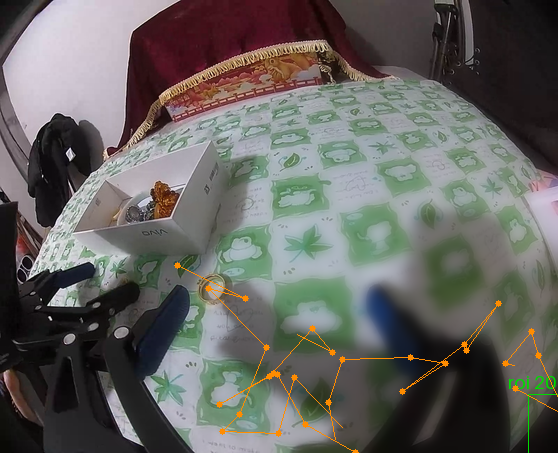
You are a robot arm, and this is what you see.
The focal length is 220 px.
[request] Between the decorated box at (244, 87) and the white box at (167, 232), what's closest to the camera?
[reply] The white box.
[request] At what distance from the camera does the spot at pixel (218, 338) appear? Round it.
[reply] Roughly 11 centimeters.
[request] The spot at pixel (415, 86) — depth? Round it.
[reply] Roughly 29 centimeters.
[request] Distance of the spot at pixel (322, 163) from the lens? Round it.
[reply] Roughly 19 centimeters.
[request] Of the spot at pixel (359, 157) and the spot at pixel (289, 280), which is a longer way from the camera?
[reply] The spot at pixel (359, 157).
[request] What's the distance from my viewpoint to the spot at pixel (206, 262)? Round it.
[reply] Roughly 15 centimeters.
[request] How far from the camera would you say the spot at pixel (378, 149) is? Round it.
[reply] Roughly 19 centimeters.
